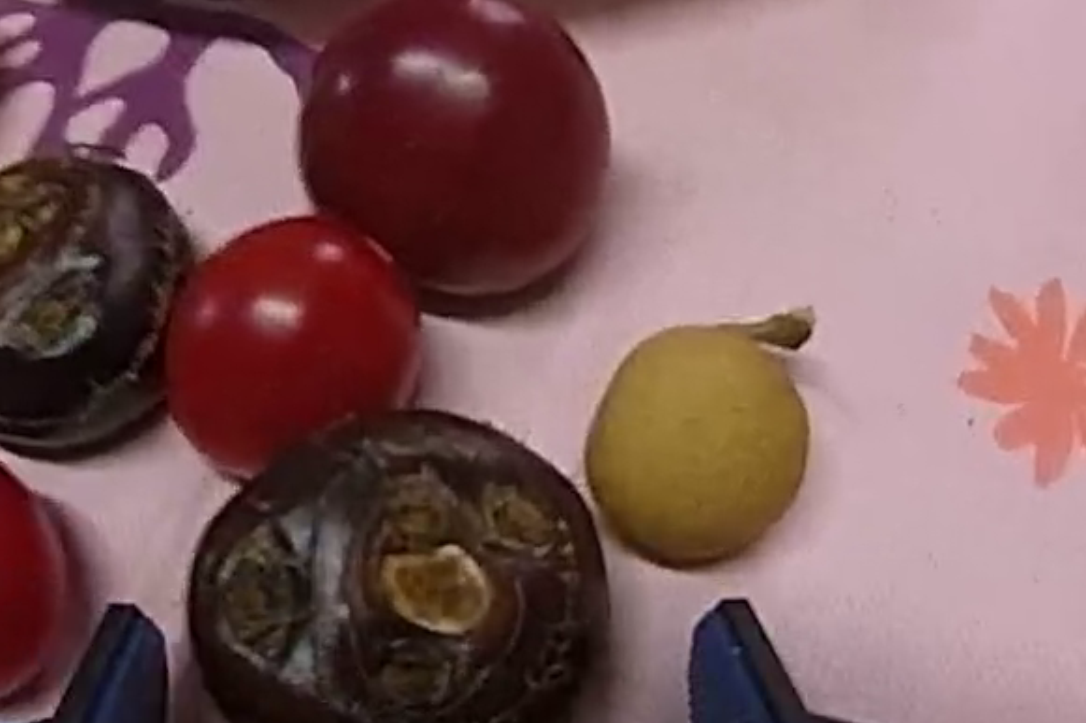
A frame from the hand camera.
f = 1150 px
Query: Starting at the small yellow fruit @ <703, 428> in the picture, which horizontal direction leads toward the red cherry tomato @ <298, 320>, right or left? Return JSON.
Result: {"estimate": "left"}
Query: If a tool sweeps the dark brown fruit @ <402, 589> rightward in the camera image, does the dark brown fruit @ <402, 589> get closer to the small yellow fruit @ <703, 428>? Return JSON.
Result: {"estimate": "yes"}
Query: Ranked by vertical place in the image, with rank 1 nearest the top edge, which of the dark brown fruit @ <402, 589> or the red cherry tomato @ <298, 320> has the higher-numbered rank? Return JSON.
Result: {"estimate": "the dark brown fruit"}
